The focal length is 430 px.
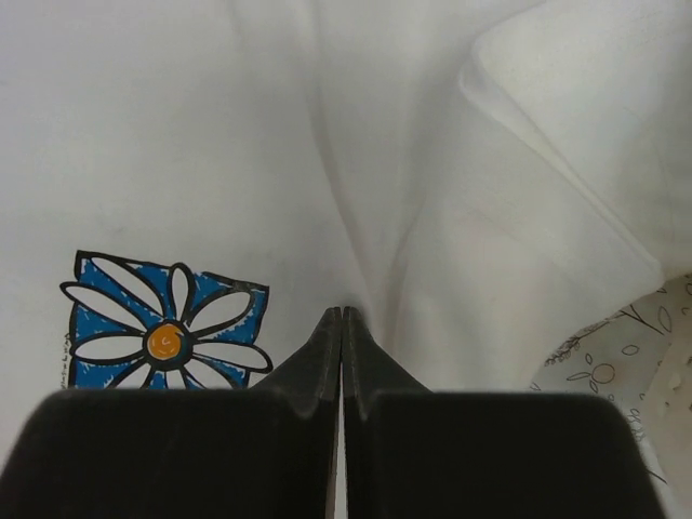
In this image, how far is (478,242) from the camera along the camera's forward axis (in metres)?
0.149

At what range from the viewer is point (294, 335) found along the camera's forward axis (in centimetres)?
16.3

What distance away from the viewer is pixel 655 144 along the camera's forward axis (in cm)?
14.3

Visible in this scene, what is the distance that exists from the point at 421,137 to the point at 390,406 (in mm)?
127

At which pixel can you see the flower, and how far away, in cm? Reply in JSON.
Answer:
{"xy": [163, 335], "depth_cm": 16.3}

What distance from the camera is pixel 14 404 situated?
0.567 feet

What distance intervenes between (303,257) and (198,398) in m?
0.124

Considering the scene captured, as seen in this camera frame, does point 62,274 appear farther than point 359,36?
Yes

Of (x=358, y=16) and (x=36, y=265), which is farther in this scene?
(x=36, y=265)

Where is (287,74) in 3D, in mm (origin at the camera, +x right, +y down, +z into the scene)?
(-20, -63, 140)

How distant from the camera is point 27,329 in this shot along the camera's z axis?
165mm

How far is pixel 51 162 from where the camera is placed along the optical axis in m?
0.149

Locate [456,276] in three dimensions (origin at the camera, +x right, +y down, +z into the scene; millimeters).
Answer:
(39, 4, 152)

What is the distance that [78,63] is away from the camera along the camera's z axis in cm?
14.1

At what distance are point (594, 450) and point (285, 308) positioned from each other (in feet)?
0.447

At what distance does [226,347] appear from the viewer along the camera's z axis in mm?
164

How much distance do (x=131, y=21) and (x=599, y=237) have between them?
176mm
